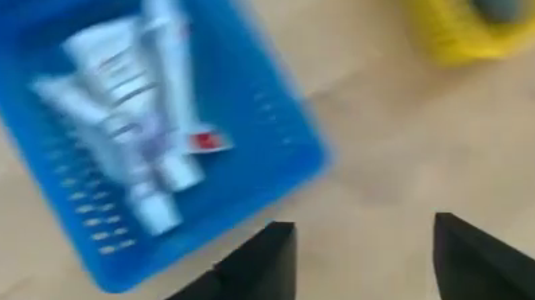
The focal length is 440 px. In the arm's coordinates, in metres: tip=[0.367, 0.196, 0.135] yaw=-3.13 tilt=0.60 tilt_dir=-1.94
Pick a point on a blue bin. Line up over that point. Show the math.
Blue bin: at (18, 2)
Spot straight below the gripper: (278, 235)
Offset right in the image ≈ -0.131 m
Offset up in the image ≈ 0.109 m
Image right, in the arm's axes = (cos(yaw), sin(yaw)) = (cos(-3.13), sin(-3.13)) = (-1.000, -0.012)
Image up, in the arm's axes = (-sin(yaw), cos(yaw)) = (0.012, -1.000)
Move = offset right × image right + offset up × image up = -0.131 × (-1.000, -0.012) + 0.109 × (0.012, -1.000) = (0.132, -0.107) m
Goal = tip + move = (0.367, 0.196) + (0.132, -0.107) = (0.499, 0.089) m
Length of the move = √(0.132² + (-0.107)²) = 0.170 m
Already lined up (within 0.02 m)? 0.170 ≥ 0.02, so no
